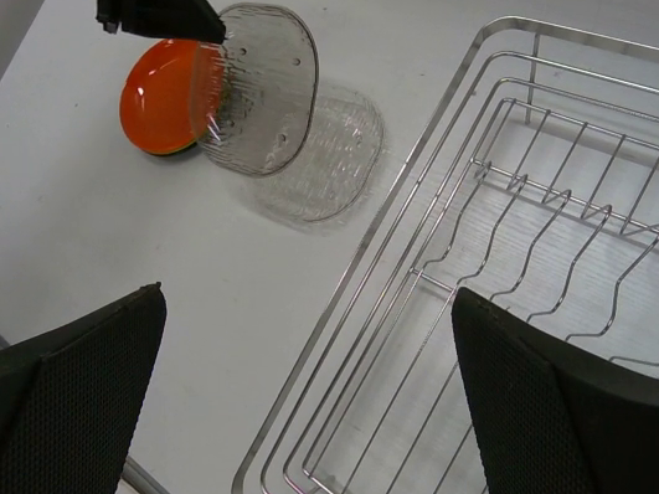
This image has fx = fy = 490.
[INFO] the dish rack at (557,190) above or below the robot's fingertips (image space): Above
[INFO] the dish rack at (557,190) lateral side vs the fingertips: Right
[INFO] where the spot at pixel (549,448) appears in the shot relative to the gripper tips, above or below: Below
